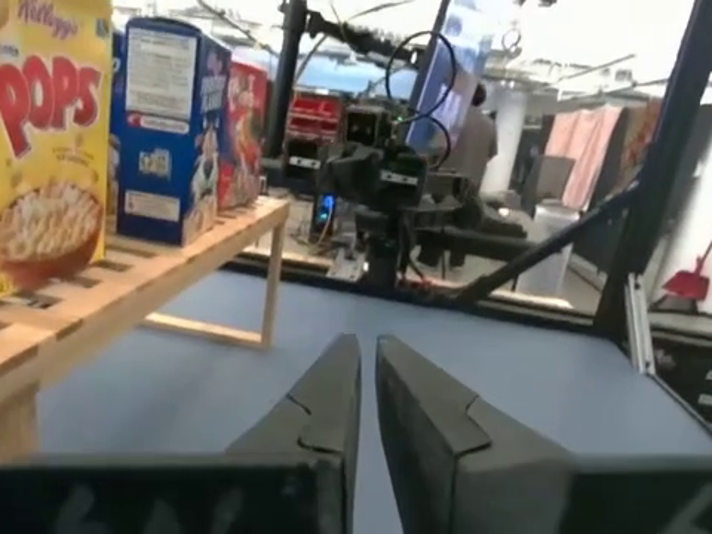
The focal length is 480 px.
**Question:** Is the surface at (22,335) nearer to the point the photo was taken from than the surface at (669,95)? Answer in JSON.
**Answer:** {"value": true}

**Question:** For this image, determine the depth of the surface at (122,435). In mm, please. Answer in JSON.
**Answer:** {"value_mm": 352}

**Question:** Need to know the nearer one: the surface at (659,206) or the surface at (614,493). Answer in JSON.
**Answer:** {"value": "surface at (614,493)"}

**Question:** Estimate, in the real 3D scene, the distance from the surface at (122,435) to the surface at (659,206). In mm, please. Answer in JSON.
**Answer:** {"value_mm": 727}

